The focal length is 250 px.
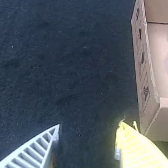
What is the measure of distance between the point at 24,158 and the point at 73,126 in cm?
10.4

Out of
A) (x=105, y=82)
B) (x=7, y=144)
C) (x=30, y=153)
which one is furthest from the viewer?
(x=105, y=82)

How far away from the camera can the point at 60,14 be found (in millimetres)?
278

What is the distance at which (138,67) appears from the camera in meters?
0.223

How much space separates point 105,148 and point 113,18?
14.9 centimetres

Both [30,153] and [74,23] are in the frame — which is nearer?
[30,153]

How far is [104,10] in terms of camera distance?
286 millimetres

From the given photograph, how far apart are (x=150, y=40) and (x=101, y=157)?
138 millimetres

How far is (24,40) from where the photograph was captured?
0.823ft

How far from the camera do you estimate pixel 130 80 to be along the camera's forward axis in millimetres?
232

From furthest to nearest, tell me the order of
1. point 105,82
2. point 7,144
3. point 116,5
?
point 116,5
point 105,82
point 7,144

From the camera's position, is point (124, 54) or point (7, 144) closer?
point (7, 144)

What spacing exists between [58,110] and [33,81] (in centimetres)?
3.6

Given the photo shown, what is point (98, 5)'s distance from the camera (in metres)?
0.289

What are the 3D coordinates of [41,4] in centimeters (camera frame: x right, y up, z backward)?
(-4.7, 9.0, -28.5)

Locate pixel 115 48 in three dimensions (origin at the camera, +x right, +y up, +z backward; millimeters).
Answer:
(32, 36, -253)

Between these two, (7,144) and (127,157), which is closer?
(127,157)

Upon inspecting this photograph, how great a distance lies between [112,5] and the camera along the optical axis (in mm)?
292

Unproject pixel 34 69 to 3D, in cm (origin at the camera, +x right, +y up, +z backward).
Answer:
(-4.5, 1.4, -23.2)

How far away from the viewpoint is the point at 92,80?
0.229 m

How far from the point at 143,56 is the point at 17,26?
0.439ft

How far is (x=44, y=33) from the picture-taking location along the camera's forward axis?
25.9 centimetres

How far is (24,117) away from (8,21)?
11.5cm
